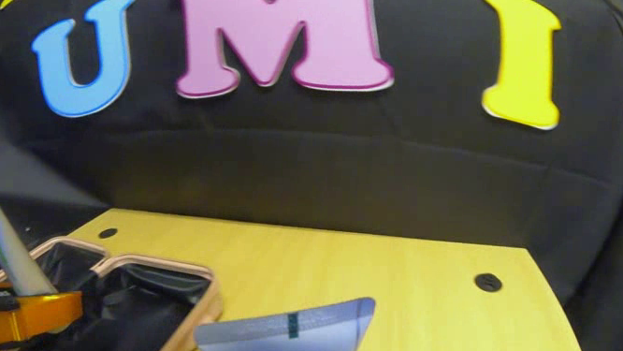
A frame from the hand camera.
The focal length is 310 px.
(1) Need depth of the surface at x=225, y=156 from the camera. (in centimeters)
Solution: 56.7
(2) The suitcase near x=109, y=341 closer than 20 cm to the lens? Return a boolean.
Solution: False
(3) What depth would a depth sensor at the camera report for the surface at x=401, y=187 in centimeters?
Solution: 53.7
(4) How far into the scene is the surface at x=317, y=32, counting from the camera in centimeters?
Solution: 43.1
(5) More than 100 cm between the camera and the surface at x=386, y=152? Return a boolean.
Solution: False
